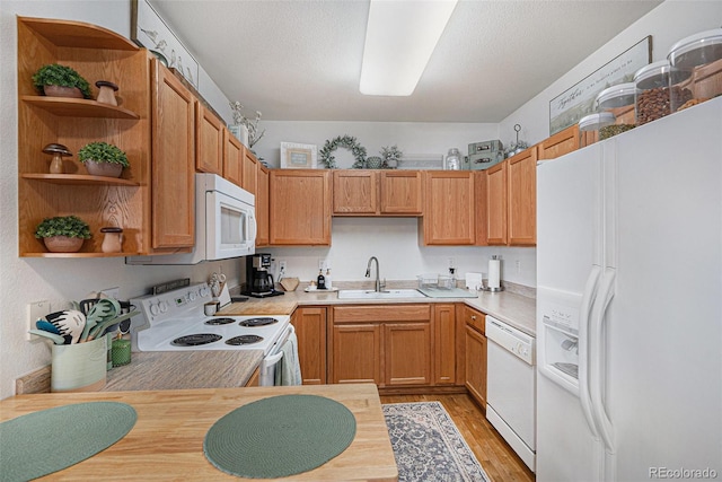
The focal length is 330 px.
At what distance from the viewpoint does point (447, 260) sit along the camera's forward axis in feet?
11.9

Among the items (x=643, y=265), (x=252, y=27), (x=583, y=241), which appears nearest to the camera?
(x=643, y=265)

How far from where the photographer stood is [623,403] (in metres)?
1.15

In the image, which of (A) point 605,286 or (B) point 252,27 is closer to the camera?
(A) point 605,286

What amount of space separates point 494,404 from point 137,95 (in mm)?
2742

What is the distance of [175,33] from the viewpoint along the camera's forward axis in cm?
206

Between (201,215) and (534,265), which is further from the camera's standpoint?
(534,265)

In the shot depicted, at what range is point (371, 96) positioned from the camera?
292 cm

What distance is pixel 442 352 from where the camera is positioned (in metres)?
2.99

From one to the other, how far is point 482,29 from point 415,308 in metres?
2.13

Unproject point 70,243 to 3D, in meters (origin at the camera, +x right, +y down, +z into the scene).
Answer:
(-1.01, 0.01, 1.15)

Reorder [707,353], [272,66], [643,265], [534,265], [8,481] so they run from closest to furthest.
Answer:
[8,481], [707,353], [643,265], [272,66], [534,265]

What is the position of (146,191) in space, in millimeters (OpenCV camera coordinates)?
(-827, -191, 1276)

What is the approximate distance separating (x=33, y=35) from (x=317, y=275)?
9.00ft

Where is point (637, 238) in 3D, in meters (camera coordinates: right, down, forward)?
(0.92, -0.01, 1.10)

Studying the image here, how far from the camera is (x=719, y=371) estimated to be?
2.82 feet

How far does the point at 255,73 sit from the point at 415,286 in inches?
97.7

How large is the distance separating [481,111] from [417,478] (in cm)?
315

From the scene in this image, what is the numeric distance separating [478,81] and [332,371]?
2733 millimetres

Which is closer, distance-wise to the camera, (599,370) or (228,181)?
(599,370)

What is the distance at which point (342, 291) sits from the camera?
3.42m

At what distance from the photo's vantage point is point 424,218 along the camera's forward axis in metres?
3.32

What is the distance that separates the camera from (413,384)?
9.75 ft
